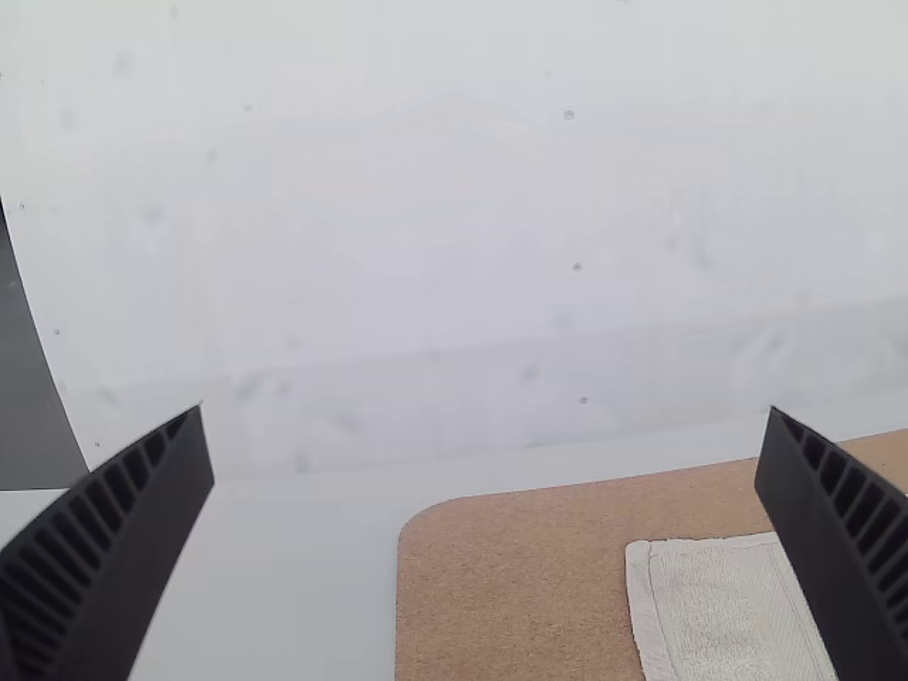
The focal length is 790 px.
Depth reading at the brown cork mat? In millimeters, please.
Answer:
392 mm
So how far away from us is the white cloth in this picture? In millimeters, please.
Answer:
357 mm
